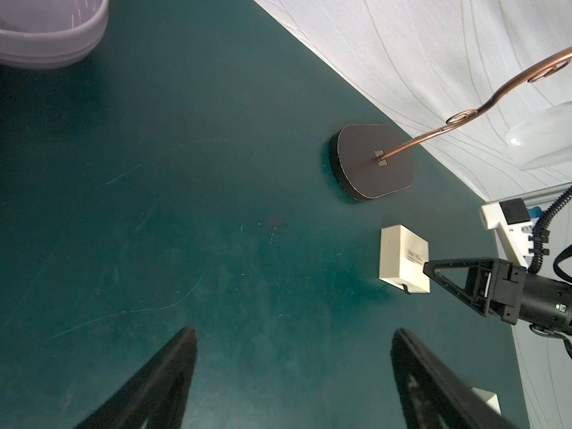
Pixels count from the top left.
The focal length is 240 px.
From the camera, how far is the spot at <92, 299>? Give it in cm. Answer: It's roughly 18.6 centimetres from the lens.
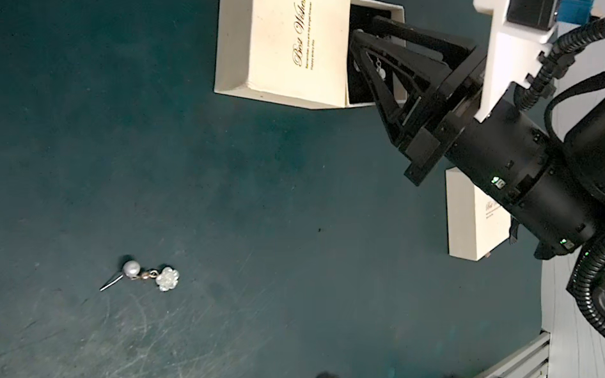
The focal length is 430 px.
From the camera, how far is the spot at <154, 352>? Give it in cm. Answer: It's roughly 26.8 centimetres from the lens.
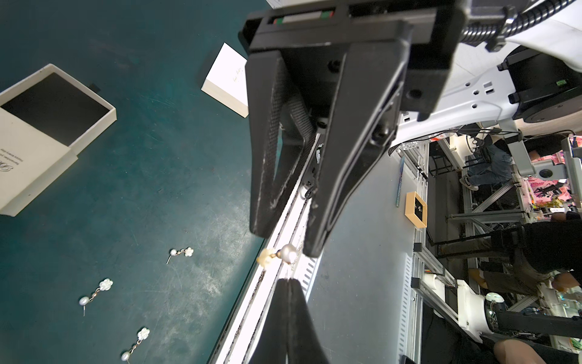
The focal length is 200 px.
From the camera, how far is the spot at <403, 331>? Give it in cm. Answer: It's roughly 55.5 centimetres from the lens.
